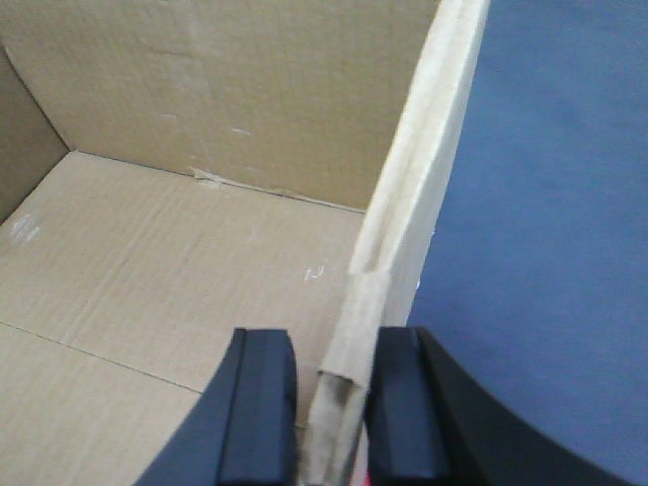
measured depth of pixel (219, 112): 32 cm
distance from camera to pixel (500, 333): 47 cm
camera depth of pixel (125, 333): 31 cm
